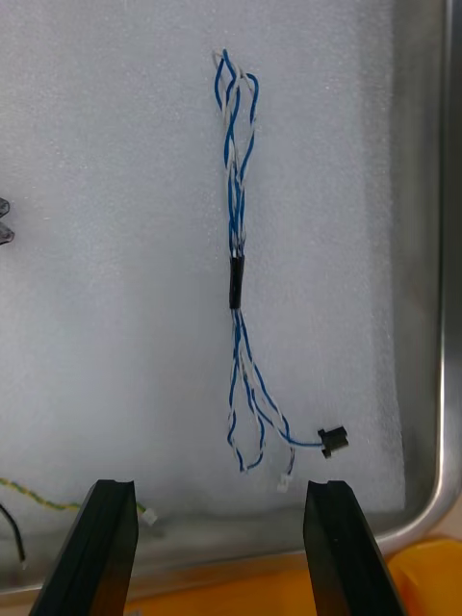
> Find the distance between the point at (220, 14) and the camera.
11.0 cm from the camera.
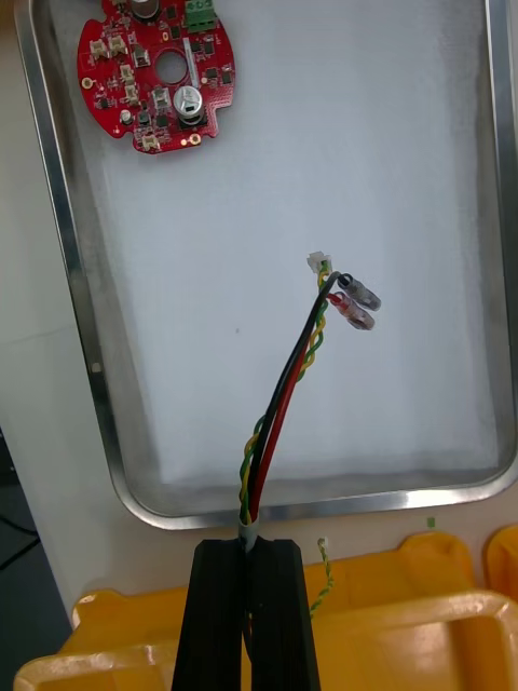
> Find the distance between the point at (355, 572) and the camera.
28.4 cm from the camera.
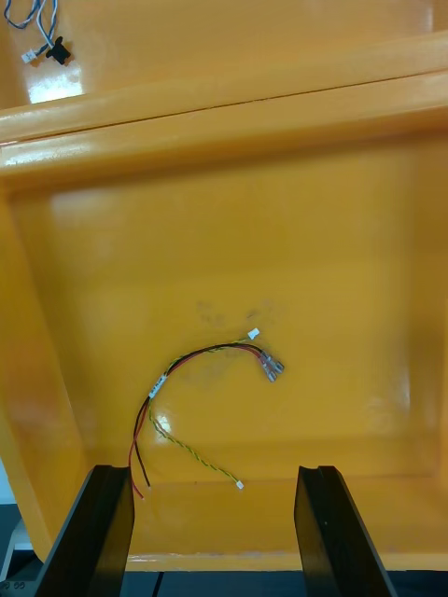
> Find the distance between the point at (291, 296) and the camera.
26.4 cm from the camera.
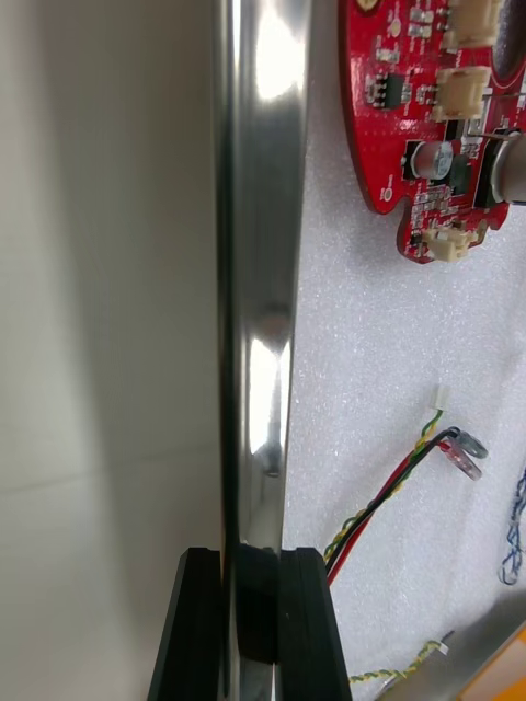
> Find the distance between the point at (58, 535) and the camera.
12.7 cm from the camera.
